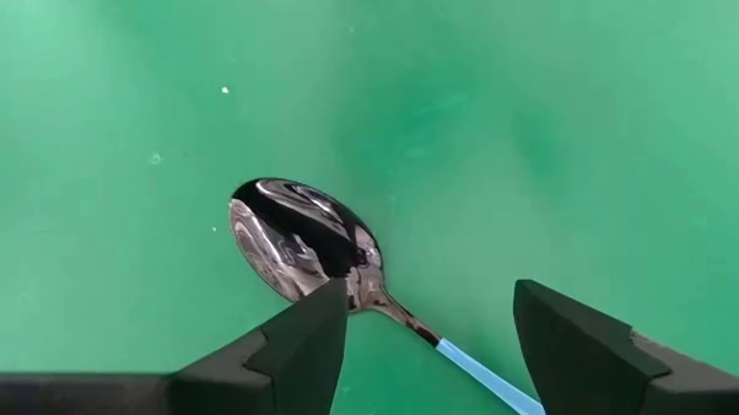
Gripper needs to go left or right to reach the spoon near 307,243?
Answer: It's left for the spoon near 307,243.
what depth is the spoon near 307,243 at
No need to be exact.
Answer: I'd estimate 14 cm.
